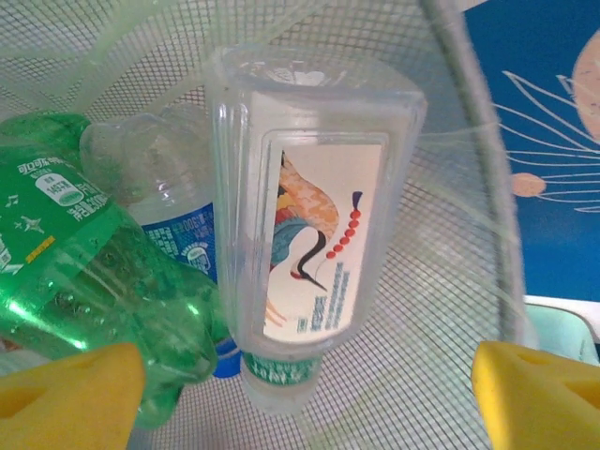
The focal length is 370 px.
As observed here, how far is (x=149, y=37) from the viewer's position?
0.136 meters

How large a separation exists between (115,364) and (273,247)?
0.051 meters

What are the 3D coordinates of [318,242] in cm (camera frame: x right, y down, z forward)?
(0.5, 0.5, 11.2)

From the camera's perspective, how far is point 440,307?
0.508ft

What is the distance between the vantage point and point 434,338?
0.156 m

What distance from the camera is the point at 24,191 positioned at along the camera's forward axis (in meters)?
0.123

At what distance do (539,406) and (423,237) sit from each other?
8.9 centimetres

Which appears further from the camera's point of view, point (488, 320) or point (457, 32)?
point (488, 320)

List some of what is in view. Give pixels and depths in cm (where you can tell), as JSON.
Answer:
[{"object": "blue-labelled clear bottle", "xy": [177, 215]}, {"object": "green bottle", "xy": [85, 272], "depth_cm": 12.5}, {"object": "bird label", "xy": [309, 234], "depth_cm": 11.0}]

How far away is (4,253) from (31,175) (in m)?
0.030

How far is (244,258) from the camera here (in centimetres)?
11.5

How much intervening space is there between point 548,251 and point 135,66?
470 millimetres

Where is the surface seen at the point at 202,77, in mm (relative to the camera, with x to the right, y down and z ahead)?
(-41, -62, 155)

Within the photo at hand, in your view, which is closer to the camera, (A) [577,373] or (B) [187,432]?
(A) [577,373]

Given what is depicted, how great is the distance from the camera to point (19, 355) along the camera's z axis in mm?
125

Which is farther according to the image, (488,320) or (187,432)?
(187,432)

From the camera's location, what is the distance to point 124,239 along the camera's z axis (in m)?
0.138

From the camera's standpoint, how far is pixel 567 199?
1.184 ft
